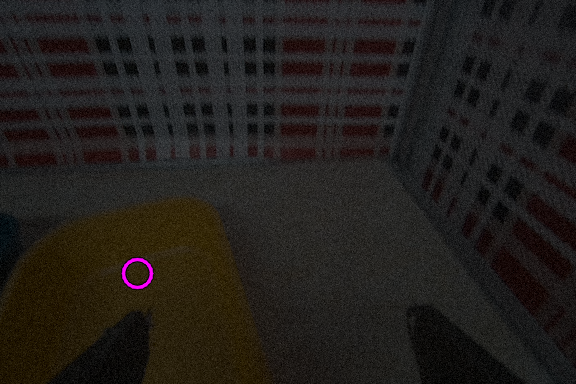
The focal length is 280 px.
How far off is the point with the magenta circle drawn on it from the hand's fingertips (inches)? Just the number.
10.1
